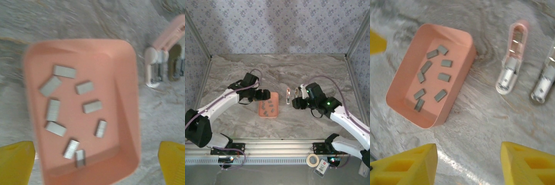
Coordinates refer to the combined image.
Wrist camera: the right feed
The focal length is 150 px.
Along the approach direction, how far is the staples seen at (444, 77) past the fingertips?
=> Approx. 0.216m.
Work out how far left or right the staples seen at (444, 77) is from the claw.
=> Left: 0.046m.
